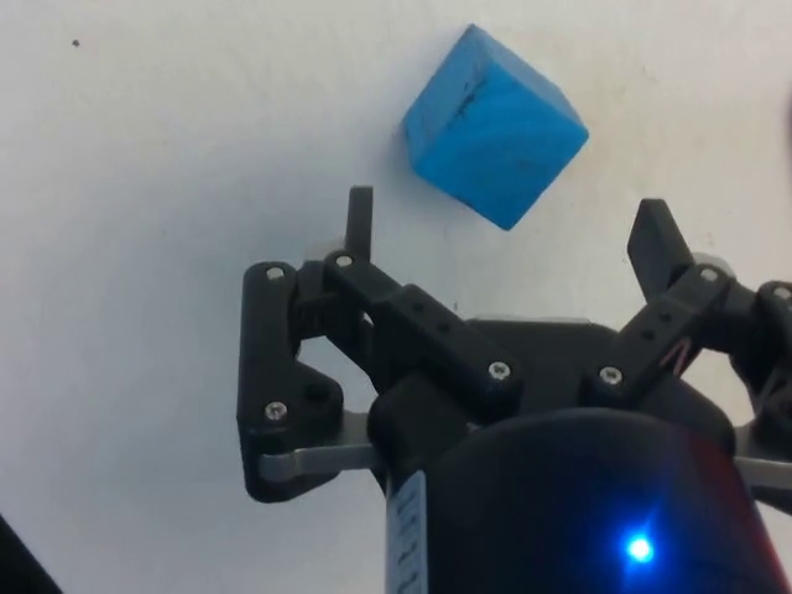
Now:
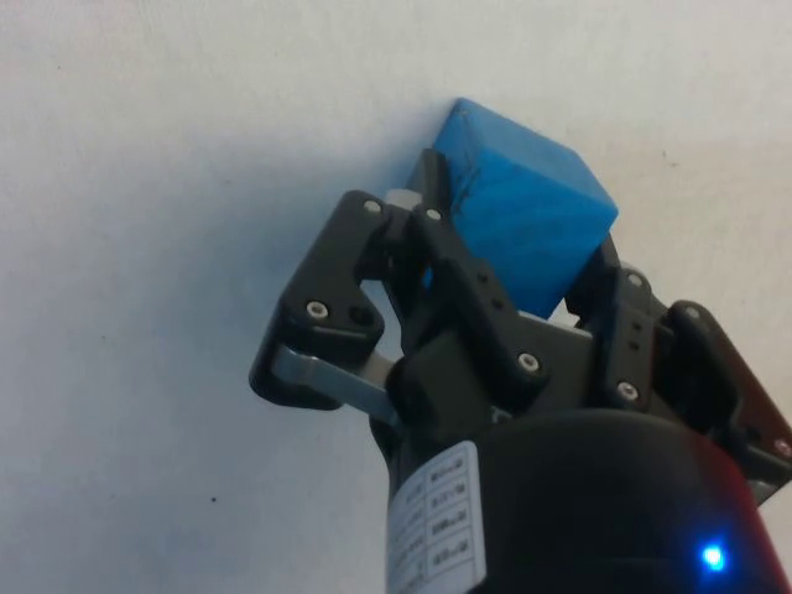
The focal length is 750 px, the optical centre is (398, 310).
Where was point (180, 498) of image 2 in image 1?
[229, 379]
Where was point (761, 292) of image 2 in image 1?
[743, 203]
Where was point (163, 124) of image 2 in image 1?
[211, 44]
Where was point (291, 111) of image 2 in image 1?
[315, 33]
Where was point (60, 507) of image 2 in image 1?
[131, 383]
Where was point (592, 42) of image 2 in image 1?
out of view
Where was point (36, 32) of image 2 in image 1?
out of view
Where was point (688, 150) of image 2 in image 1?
[666, 66]
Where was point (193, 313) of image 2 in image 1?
[238, 212]
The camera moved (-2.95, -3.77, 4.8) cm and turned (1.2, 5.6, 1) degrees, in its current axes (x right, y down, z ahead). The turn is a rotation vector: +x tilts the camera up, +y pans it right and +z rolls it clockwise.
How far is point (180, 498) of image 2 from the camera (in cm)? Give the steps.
In image 1: (229, 379)
Lens distortion: small
Corrected for the turn = (229, 379) rotated by (-1.2, -5.6, -1) degrees = (151, 401)
Shift in y = 401 − 498 = -97 px
Pixels from centre = 401 − 310 = 91 px
Depth = (focal length × move down − pixels from centre × move ahead) / shift = (750 × (-3.77) − 91 × 4.8) / (-97) = (-2827.5 − 436.8) / (-97) = -3264.3 / (-97) = 33.7 cm
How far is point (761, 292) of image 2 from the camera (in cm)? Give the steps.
In image 1: (743, 203)
Lens distortion: small
Corrected for the turn = (743, 203) rotated by (-1.2, -5.6, -1) degrees = (655, 218)
Shift in x = 655 − 761 = -106 px
Pixels from centre = 655 − 398 = 257 px
Depth = (focal length × move right − pixels from centre × move ahead) / shift = (750 × (-2.95) − 257 × 4.8) / (-106) = (-2212.5 − 1233.6) / (-106) = -3446.1 / (-106) = 32.5 cm
